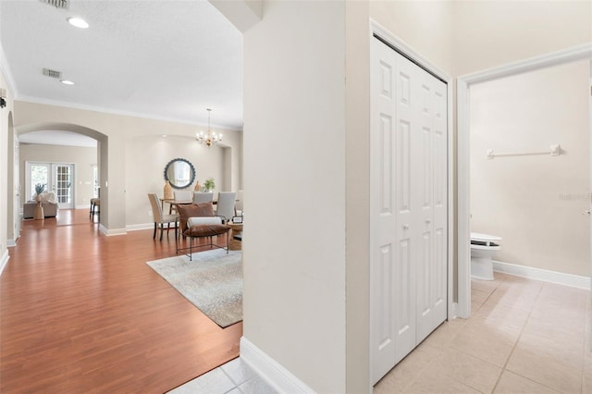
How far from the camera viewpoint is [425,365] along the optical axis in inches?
71.5

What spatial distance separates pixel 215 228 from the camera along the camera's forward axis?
4.55 m

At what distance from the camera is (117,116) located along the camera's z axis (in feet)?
20.9

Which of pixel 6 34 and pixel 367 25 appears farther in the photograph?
pixel 6 34

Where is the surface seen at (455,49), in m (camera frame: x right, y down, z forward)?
(1.39, -1.28, 2.44)

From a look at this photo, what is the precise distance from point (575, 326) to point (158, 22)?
471 centimetres

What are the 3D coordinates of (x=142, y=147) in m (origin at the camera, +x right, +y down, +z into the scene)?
(-3.96, -1.28, 7.29)

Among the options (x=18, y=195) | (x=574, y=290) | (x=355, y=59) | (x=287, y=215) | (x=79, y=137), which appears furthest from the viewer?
(x=79, y=137)

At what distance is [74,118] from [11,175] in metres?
1.53

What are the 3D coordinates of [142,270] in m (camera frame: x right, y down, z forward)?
(-2.07, 1.00, 3.81)

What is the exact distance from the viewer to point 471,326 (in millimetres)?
2324

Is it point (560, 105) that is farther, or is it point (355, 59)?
point (560, 105)

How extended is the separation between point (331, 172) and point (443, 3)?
81.7 inches

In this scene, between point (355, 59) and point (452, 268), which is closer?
point (355, 59)

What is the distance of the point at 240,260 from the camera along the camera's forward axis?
4266 millimetres

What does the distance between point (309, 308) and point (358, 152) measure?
83 centimetres

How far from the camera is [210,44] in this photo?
3381 mm

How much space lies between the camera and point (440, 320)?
90.5 inches

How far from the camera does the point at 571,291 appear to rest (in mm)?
3053

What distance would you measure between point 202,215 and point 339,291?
13.4 feet

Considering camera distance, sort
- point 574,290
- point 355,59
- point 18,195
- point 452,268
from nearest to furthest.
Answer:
point 355,59
point 452,268
point 574,290
point 18,195

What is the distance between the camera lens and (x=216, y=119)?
733 cm

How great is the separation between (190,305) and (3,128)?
3855 mm
